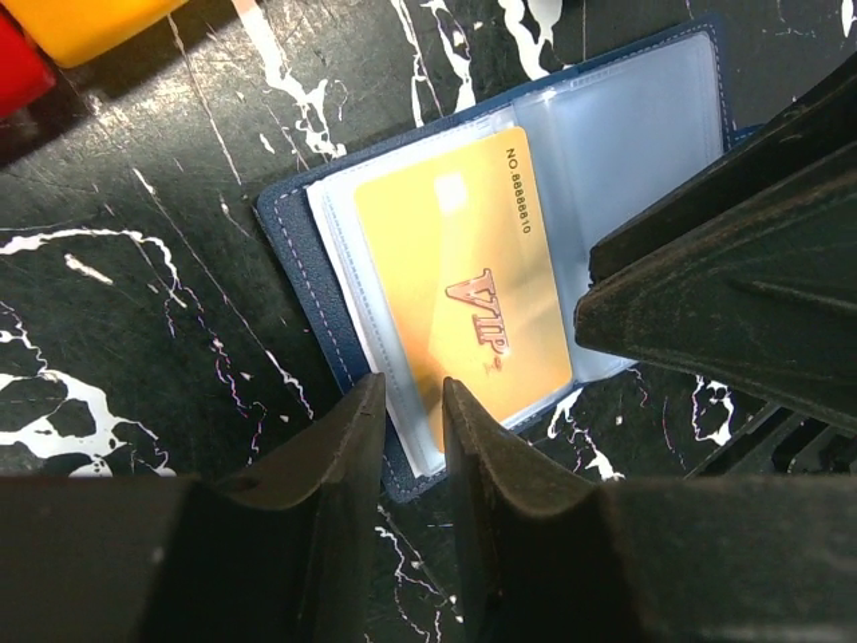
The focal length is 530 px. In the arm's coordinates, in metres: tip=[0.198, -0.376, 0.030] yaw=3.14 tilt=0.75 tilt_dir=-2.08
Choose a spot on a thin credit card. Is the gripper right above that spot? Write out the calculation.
Thin credit card: pixel (453, 228)
Where the gripper would land: (407, 386)
Offset right in the picture: about 0.013 m
Offset up in the picture: about 0.045 m
Picture right, in the arm's axes = (cos(yaw), sin(yaw)) = (cos(3.14), sin(3.14)) = (-1.000, 0.002)
Picture up, in the arm's axes = (-sin(yaw), cos(yaw)) = (-0.002, -1.000)
Move = offset right * picture right + offset up * picture up = 0.013 * (-1.000, 0.002) + 0.045 * (-0.002, -1.000) = (-0.013, -0.045) m
New position = tip + move = (0.198, -0.376) + (-0.013, -0.045) = (0.185, -0.421) m
Length of the move = sqrt((-0.013)^2 + (-0.045)^2) = 0.047 m
Lined up (within 0.02 m)? 0.047 >= 0.02, so no
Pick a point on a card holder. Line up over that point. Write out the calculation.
Card holder: pixel (626, 123)
Where the gripper would land: (407, 386)
Offset right in the picture: about 0.069 m
Offset up in the picture: about 0.075 m
Picture right, in the arm's axes = (cos(yaw), sin(yaw)) = (cos(3.14), sin(3.14)) = (-1.000, 0.002)
Picture up, in the arm's axes = (-sin(yaw), cos(yaw)) = (-0.002, -1.000)
Move = offset right * picture right + offset up * picture up = 0.069 * (-1.000, 0.002) + 0.075 * (-0.002, -1.000) = (-0.069, -0.075) m
New position = tip + move = (0.198, -0.376) + (-0.069, -0.075) = (0.129, -0.451) m
Length of the move = sqrt((-0.069)^2 + (-0.075)^2) = 0.102 m
Lined up to begin with (within 0.02 m)? 0.102 >= 0.02, so no
